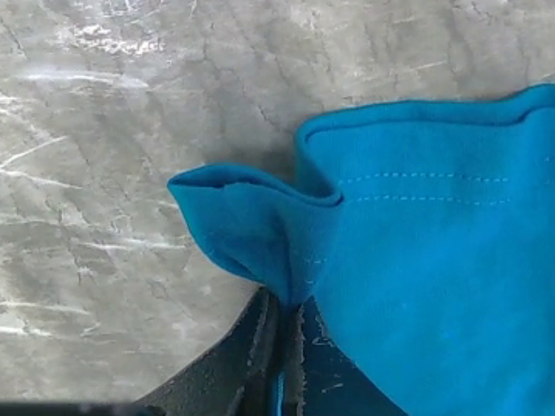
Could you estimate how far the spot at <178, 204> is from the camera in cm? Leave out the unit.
15.0

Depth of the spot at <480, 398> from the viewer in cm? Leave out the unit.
18.3

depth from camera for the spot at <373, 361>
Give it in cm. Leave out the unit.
17.6

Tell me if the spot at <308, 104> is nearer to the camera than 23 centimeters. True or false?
True.

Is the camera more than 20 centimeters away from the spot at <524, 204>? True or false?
False.

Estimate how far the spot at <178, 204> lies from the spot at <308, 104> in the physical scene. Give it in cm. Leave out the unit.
4.0

